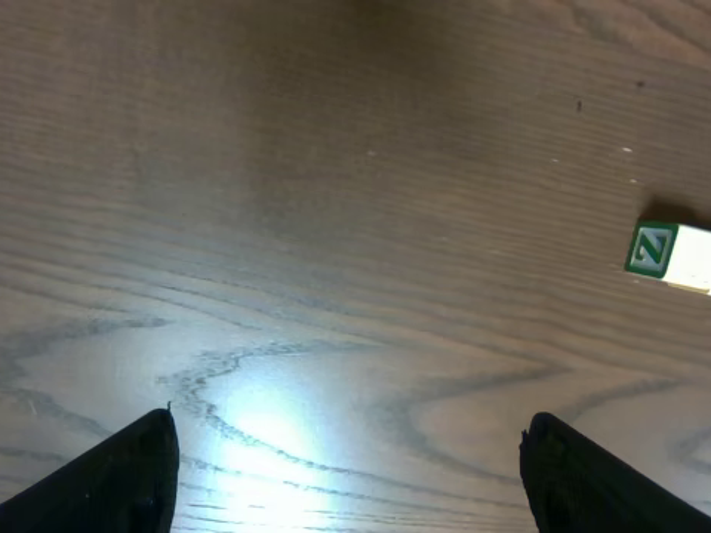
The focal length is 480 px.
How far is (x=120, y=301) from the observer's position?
23.2 cm

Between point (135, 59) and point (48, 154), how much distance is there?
0.194 ft

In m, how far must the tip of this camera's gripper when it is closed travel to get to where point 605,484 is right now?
0.046

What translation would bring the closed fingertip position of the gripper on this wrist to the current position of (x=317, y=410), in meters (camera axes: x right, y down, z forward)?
(-0.018, 0.043, 0.162)

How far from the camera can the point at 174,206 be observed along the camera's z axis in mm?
230

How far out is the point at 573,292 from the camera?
27.3 cm

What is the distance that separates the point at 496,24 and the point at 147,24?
6.67 inches

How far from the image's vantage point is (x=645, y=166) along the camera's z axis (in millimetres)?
270

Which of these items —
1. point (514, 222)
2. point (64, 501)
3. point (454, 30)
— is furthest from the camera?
point (514, 222)

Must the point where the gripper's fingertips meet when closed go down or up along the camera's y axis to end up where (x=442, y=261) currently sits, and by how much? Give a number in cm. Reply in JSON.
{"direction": "up", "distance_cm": 3.7}

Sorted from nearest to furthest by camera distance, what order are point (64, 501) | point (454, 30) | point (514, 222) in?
1. point (64, 501)
2. point (454, 30)
3. point (514, 222)

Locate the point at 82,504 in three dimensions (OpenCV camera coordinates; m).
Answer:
(-0.037, 0.032, 0.064)

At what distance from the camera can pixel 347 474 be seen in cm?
26.5

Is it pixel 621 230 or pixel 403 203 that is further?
pixel 621 230

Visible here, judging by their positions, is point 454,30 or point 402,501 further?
point 402,501

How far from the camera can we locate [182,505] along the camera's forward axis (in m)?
0.252

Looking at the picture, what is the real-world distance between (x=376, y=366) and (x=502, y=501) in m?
0.118

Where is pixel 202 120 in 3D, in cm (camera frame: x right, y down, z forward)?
(-7.3, -6.9, 22.6)

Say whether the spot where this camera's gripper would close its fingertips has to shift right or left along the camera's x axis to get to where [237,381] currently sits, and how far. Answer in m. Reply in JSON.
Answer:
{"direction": "left", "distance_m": 0.059}

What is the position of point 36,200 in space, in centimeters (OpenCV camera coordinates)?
(-14.7, -3.0, 21.9)

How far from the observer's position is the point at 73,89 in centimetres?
21.5

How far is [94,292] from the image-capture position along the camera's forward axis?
0.751 feet

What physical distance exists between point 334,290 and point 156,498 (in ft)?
0.547

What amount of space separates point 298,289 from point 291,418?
70 mm

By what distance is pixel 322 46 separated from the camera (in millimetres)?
231

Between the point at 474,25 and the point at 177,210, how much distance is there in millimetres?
175
